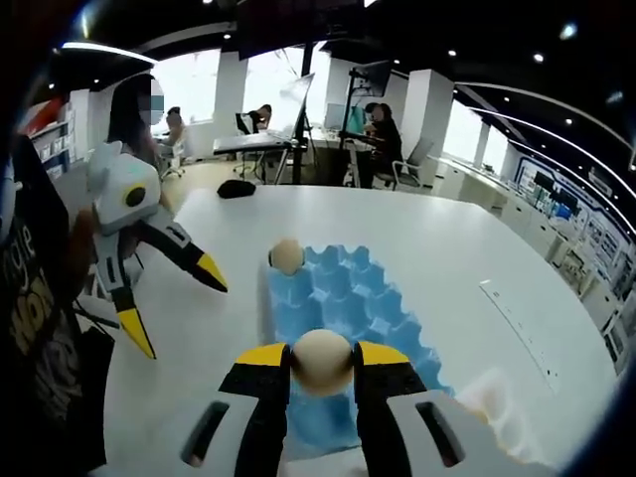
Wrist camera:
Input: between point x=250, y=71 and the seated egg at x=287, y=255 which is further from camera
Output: point x=250, y=71
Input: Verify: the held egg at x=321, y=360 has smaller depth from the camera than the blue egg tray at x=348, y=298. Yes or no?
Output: yes
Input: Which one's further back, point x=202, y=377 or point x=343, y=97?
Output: point x=343, y=97
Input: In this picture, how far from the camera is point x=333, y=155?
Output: 200.7 cm
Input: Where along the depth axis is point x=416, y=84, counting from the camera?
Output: 296.0 cm
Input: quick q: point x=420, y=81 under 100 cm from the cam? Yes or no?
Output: no
